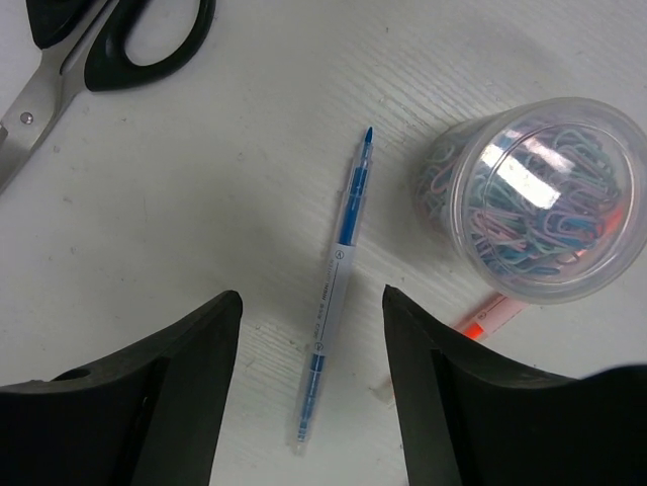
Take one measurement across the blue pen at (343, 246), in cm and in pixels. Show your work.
Actual span ≈ 14.9 cm
Edges: (296, 452), (371, 128)
Span in the image = √((371 - 296)² + (452 - 128)²) = 333 px
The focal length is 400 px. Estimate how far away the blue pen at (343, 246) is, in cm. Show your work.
Distance from the camera = focal length × actual span / span in the image = 400 × 14.9 / 333 = 17.9 cm
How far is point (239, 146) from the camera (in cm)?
15.7
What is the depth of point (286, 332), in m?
0.17
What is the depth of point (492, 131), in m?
0.11
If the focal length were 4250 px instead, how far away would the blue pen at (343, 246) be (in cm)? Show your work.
Distance from the camera = focal length × actual span / span in the image = 4250 × 14.9 / 333 = 190.2 cm
